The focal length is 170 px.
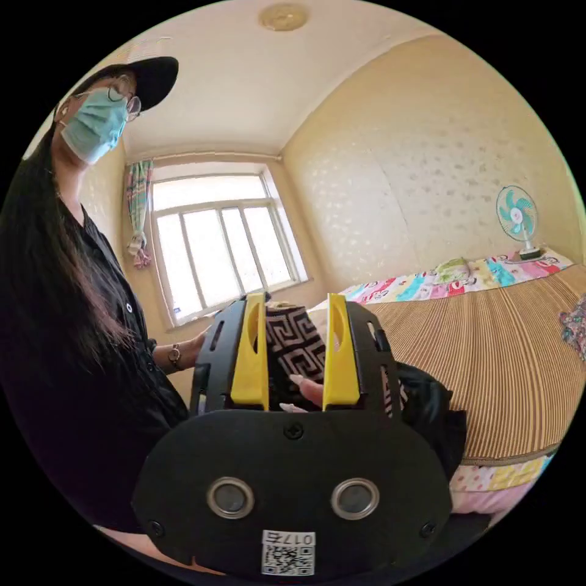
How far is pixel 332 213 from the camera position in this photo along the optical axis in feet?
7.906

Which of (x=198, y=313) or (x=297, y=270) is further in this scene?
(x=297, y=270)

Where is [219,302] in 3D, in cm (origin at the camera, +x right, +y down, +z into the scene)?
(-103.2, 5.6, 230.1)

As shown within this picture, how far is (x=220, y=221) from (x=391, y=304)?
257.9cm

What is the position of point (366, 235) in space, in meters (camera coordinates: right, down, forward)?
(1.017, -0.859, 2.104)

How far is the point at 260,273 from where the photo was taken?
264.9 cm

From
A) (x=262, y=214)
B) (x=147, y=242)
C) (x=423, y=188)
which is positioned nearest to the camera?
(x=423, y=188)

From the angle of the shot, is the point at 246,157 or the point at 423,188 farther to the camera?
the point at 246,157

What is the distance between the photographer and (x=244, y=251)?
8.439 ft

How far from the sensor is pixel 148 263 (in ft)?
5.595

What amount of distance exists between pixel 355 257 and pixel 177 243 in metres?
2.624

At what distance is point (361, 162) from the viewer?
169.7 centimetres

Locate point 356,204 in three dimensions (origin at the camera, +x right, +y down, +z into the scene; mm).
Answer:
(881, -1283, 2041)

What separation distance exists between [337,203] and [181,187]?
2.522 m

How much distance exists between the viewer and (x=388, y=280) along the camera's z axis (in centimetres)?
191.1

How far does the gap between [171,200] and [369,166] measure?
9.538 feet

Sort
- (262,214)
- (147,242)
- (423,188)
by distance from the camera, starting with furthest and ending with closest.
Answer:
(262,214) > (147,242) > (423,188)

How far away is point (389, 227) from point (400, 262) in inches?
17.69

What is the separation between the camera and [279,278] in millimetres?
2841

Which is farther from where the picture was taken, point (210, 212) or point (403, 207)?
point (210, 212)

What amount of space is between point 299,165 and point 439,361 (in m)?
3.290

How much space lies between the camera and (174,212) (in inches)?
80.40

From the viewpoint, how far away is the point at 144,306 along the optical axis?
1.713 meters
